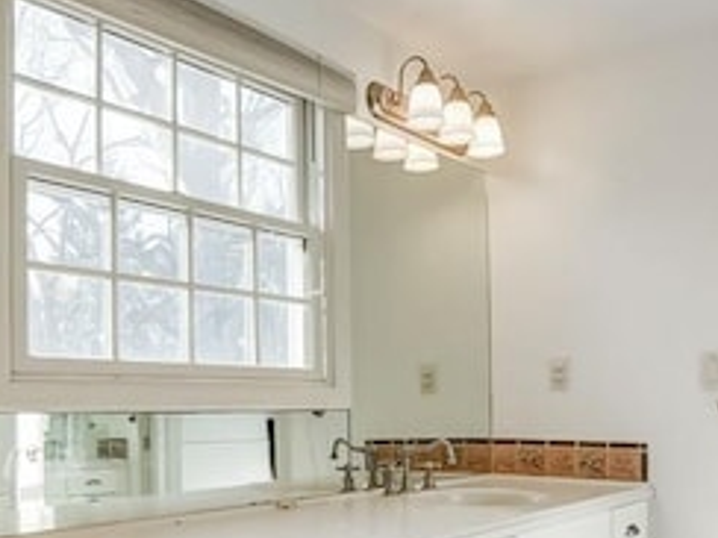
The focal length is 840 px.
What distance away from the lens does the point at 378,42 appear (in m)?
2.80

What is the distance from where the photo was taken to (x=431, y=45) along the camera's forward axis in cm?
296

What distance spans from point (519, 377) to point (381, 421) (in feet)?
2.21

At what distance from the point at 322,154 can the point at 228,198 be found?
0.39m

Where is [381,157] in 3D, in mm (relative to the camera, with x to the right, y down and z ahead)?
(55, -330, 2739)

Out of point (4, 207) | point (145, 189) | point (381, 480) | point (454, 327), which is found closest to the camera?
point (4, 207)

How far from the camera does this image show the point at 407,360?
2785mm

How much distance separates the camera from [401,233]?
283 centimetres

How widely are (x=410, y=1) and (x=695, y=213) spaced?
112 centimetres

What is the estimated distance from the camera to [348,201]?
2574 millimetres

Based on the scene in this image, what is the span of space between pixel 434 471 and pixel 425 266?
70cm

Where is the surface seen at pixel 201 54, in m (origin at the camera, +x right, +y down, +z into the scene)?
(-0.39, -0.50, 2.12)

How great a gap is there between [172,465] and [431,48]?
1.68 meters

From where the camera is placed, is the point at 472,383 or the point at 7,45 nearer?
the point at 7,45

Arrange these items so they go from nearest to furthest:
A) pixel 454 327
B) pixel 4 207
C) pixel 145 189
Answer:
1. pixel 4 207
2. pixel 145 189
3. pixel 454 327

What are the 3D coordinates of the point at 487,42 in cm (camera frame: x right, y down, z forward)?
(40, -71, 294)

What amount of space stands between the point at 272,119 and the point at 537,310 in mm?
1237

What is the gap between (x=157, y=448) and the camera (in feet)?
6.46

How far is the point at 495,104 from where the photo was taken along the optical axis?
3272mm

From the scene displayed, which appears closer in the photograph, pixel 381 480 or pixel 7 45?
pixel 7 45

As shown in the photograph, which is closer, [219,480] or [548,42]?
[219,480]

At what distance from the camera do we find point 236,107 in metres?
2.30

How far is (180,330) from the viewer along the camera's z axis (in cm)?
206
